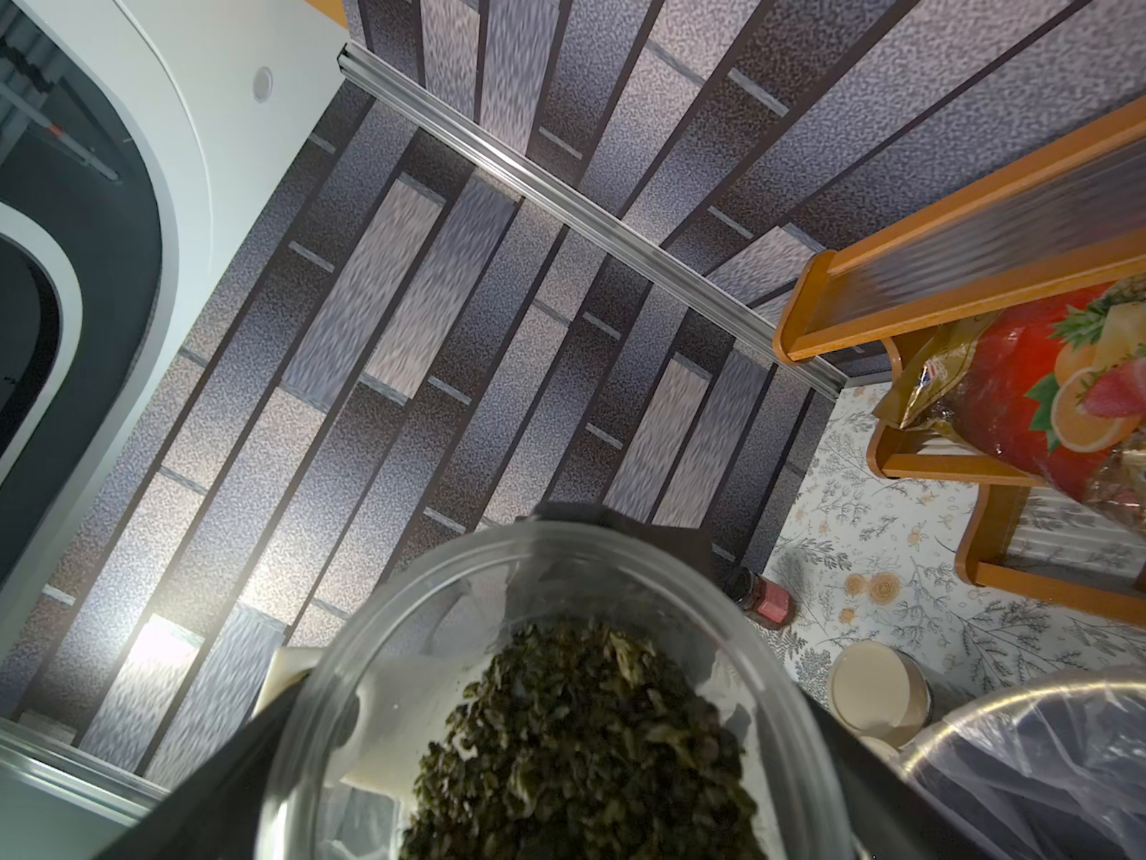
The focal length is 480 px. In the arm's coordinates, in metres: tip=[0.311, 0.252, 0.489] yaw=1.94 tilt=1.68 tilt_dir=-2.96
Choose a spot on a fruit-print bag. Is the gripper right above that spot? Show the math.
Fruit-print bag: at (1069, 383)
Going straight down, the gripper lands at: (536, 708)
Offset right in the picture: about 0.199 m
Offset up in the picture: about 0.218 m
Picture right, in the arm's axes = (cos(yaw), sin(yaw)) = (cos(1.94), sin(1.94)) = (-0.361, 0.933)
Picture up, in the arm's axes = (-sin(yaw), cos(yaw)) = (-0.933, -0.361)
Move = offset right * picture right + offset up * picture up = 0.199 * (-0.361, 0.933) + 0.218 * (-0.933, -0.361) = (-0.275, 0.107) m
New position = tip + move = (0.311, 0.252) + (-0.275, 0.107) = (0.036, 0.359) m
Length of the move = sqrt((-0.275)^2 + 0.107^2) = 0.295 m
Lined up (within 0.02 m)? 0.295 >= 0.02, so no
